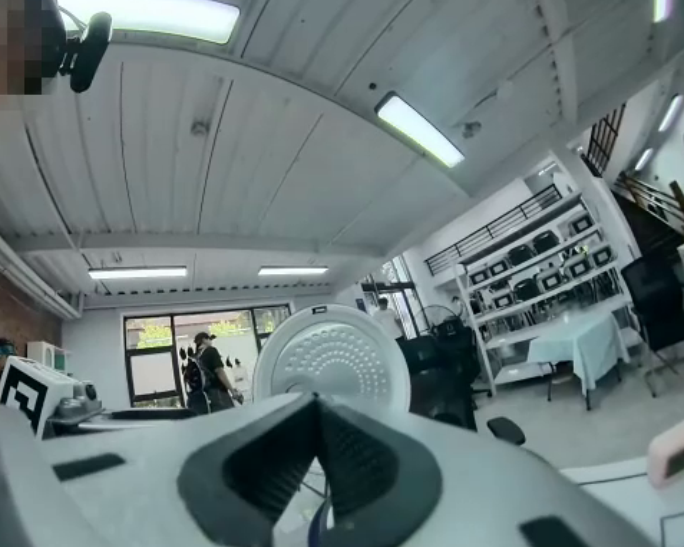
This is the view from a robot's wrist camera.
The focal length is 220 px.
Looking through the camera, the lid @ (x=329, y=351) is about 34cm away.
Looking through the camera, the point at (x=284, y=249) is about 301cm away.
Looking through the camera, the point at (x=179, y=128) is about 117cm away.
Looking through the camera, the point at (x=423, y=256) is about 654cm away.
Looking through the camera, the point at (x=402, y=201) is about 301cm away.
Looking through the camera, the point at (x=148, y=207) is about 163cm away.
